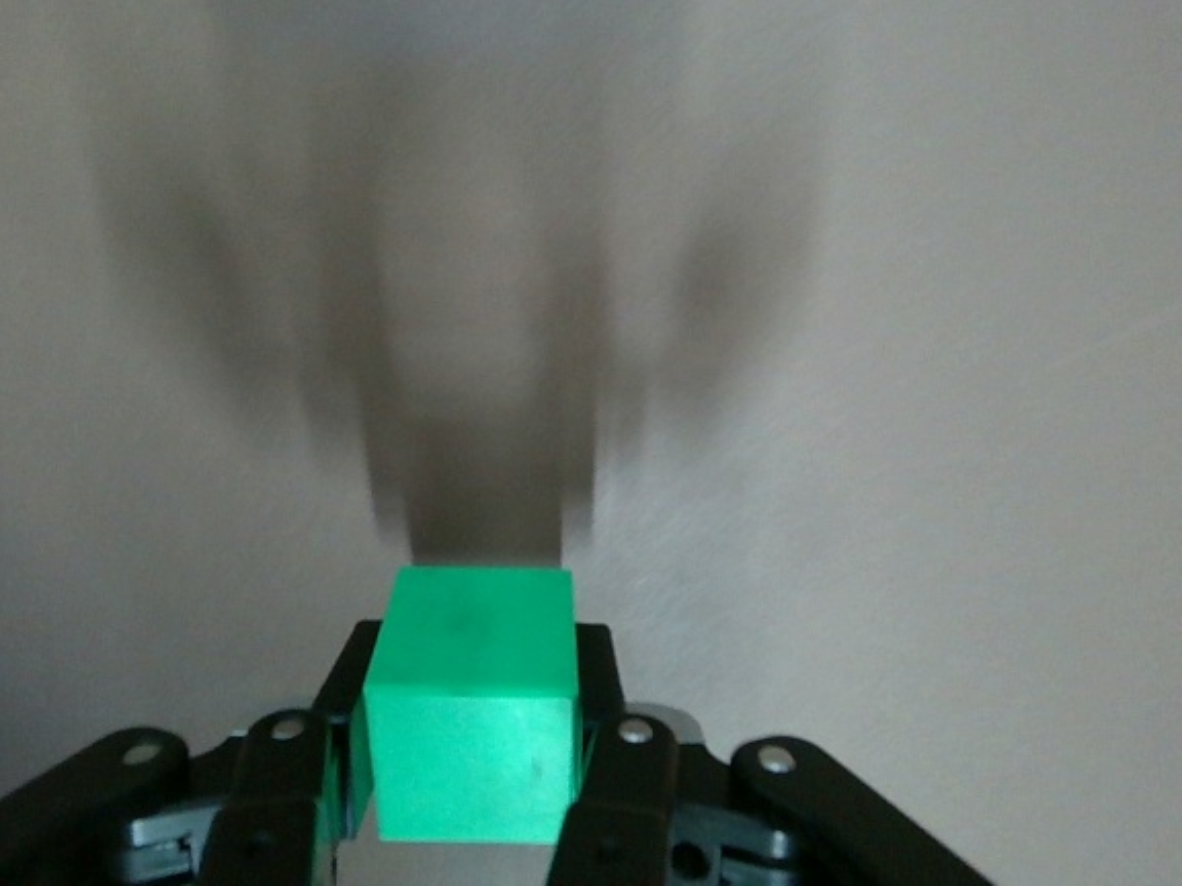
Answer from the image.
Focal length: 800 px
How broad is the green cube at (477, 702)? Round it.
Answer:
approx. 0.03 m
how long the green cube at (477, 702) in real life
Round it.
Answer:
approx. 0.05 m
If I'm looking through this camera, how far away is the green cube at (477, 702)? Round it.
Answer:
approx. 0.12 m
